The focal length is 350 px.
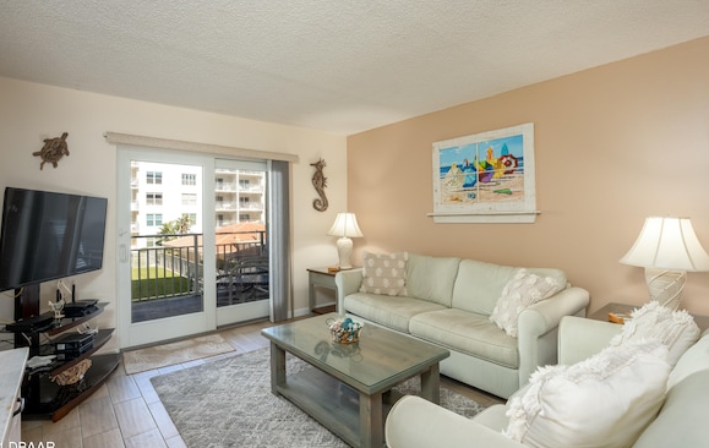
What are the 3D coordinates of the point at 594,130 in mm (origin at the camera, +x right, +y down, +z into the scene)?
(1870, -730, 2723)

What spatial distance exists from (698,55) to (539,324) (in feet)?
6.72

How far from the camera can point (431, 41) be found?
7.40ft

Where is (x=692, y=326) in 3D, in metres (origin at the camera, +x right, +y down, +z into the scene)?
(1.37, 0.42, 1.42)

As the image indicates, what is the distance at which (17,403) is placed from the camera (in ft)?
4.29

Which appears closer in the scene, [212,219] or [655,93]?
[655,93]

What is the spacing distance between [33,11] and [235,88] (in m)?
1.37

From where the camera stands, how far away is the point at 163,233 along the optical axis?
3.58 metres

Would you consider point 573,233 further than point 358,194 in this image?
No

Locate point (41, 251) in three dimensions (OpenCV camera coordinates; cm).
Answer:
(-213, 19, 237)

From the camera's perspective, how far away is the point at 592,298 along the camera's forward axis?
278 cm

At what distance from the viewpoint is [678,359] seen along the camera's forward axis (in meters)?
1.33

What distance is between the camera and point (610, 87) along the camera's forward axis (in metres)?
2.63

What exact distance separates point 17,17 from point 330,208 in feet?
11.1

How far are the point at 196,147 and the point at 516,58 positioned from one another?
3.04 metres

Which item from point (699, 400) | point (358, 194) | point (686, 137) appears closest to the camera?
point (699, 400)

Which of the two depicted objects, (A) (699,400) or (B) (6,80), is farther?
(B) (6,80)

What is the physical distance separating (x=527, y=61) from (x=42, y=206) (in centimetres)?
357

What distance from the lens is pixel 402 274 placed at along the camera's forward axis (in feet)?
11.9

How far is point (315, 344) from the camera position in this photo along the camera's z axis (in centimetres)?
229

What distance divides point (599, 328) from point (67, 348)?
3377 mm

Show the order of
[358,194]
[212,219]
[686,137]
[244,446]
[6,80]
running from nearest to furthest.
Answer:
[244,446]
[686,137]
[6,80]
[212,219]
[358,194]

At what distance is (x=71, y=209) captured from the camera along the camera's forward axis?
105 inches
